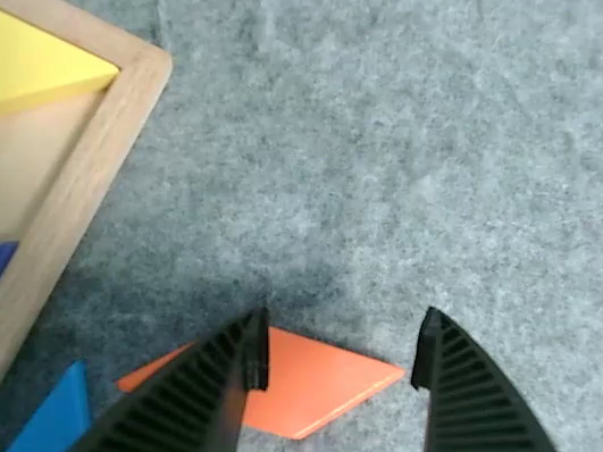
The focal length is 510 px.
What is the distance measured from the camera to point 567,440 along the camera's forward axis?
156mm

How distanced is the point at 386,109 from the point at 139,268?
90 mm

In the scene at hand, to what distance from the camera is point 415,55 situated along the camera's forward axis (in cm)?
17.1

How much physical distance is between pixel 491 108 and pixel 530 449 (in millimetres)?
121

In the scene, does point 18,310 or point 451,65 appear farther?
point 451,65

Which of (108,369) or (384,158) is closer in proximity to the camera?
(108,369)

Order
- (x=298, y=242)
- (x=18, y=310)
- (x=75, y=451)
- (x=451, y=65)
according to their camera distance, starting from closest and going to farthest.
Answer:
(x=75, y=451) → (x=18, y=310) → (x=298, y=242) → (x=451, y=65)

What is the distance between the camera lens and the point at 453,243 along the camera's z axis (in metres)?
0.16

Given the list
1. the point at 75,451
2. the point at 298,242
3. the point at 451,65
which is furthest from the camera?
the point at 451,65

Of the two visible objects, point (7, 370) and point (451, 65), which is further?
point (451, 65)

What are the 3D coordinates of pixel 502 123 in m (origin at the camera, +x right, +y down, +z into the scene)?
(0.068, -0.035, 0.173)

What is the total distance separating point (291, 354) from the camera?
5.34 inches

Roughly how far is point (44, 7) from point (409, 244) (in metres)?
0.12

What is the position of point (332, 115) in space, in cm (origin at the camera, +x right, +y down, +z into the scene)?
(1.0, -3.5, 16.0)

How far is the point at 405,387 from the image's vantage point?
14.9 centimetres

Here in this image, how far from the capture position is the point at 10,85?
133 mm

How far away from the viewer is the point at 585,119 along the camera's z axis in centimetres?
18.1

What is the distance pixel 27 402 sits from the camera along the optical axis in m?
0.13

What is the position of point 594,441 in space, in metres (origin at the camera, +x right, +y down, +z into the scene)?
(0.091, 0.067, 0.158)

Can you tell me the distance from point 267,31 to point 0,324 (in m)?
0.11

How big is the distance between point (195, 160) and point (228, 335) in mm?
58

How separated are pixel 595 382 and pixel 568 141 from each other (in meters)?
0.08

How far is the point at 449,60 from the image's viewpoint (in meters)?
0.17
